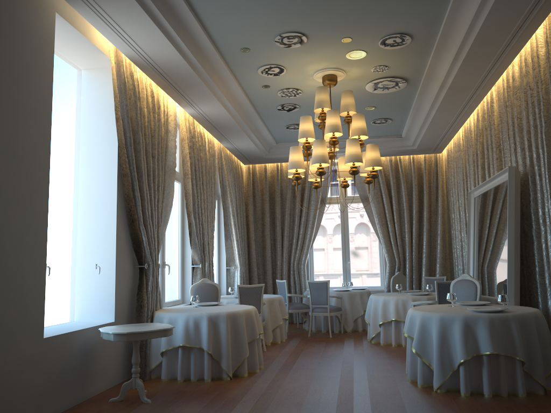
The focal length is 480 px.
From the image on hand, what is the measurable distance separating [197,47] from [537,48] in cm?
426

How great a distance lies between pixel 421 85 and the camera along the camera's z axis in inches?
306

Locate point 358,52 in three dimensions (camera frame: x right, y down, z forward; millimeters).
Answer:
(1149, -2137, 6637)

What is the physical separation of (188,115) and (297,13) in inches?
141

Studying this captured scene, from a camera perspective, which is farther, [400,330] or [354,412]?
[400,330]

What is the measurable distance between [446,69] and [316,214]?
5.70 metres

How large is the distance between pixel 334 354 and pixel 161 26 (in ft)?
17.5

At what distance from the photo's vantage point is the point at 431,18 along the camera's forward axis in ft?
18.9

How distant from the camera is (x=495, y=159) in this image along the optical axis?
25.0 ft

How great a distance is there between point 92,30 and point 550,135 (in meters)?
5.60

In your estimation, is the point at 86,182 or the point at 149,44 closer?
the point at 149,44

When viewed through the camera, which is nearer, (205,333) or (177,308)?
(205,333)

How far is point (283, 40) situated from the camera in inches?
244

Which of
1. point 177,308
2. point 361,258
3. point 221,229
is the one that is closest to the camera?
point 177,308

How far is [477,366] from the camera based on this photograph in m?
5.10

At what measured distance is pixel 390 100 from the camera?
862 cm

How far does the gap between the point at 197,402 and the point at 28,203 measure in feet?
8.54

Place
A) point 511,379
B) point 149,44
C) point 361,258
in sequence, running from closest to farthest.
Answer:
point 511,379
point 149,44
point 361,258

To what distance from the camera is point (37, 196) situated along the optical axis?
4522 millimetres

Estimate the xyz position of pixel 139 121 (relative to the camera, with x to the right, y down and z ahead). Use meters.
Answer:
(-1.82, -1.15, 6.41)

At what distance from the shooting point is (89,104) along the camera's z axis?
6.28 meters

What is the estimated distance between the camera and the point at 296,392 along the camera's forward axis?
5.27 meters

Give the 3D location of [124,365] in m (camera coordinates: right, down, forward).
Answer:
(-1.92, 2.02, 6.05)
